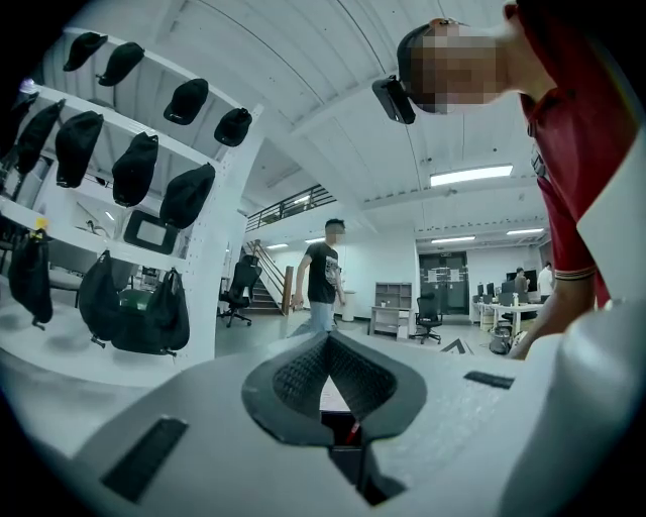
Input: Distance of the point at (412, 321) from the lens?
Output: approximately 318.8 centimetres
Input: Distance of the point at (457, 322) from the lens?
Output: approximately 348.3 centimetres
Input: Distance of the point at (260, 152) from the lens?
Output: approximately 321.4 centimetres
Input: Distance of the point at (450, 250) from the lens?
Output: approximately 419.6 centimetres
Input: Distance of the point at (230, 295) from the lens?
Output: approximately 211.8 centimetres
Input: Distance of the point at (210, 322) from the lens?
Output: approximately 79.7 centimetres
